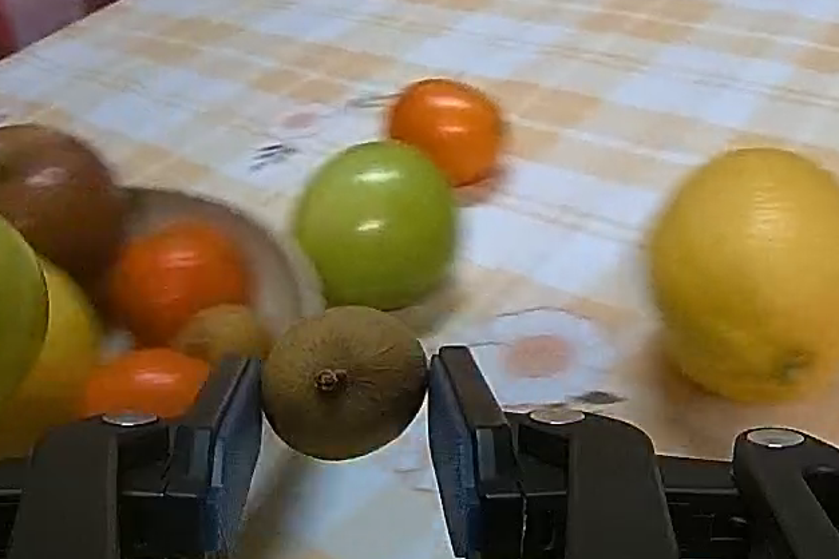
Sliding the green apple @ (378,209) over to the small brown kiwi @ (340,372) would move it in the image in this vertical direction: down.
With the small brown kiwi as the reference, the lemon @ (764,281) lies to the right in the picture.
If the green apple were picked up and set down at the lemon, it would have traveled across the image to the right.
